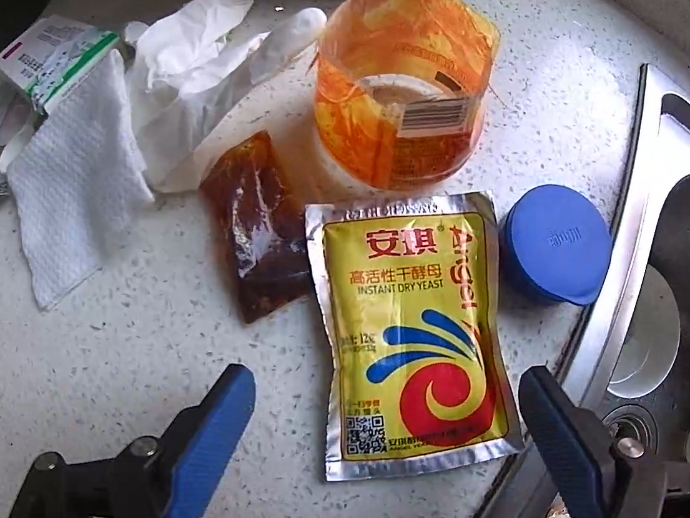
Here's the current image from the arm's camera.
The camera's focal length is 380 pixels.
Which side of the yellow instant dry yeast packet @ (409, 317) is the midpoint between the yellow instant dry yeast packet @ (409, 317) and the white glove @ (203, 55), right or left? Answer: Left.
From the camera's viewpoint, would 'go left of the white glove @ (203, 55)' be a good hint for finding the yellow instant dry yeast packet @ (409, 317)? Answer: No.
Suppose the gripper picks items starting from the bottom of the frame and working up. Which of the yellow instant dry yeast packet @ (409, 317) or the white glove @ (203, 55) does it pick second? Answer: The white glove.
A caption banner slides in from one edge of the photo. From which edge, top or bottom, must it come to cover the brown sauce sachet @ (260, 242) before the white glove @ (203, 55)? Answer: Bottom.
